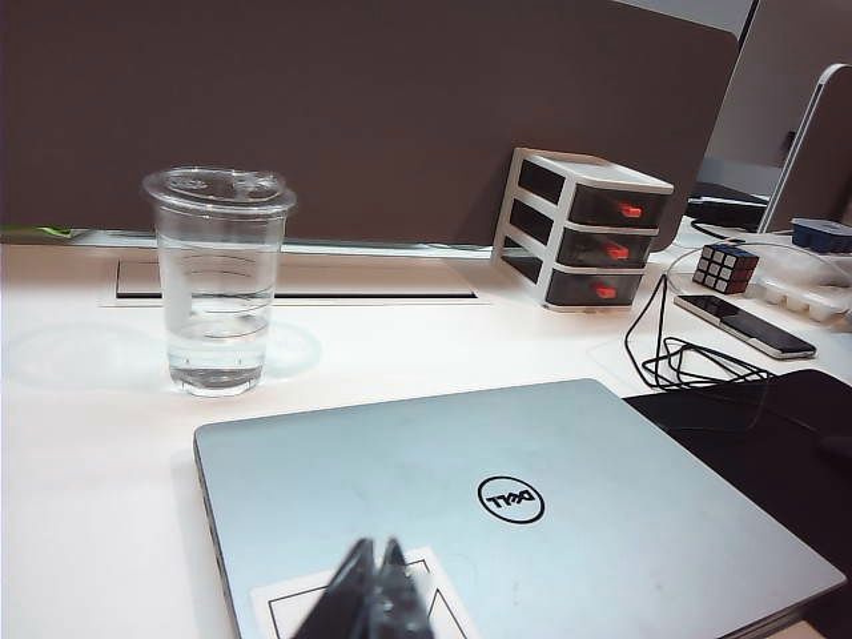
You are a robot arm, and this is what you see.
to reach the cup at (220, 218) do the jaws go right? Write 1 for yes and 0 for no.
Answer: 0
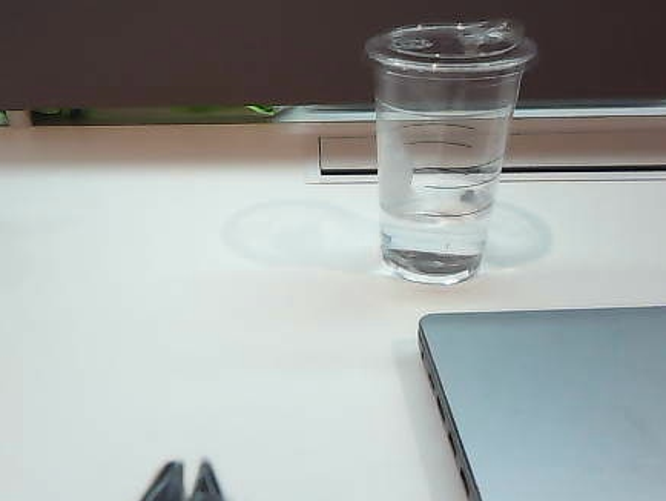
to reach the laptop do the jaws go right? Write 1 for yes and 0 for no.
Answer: 1
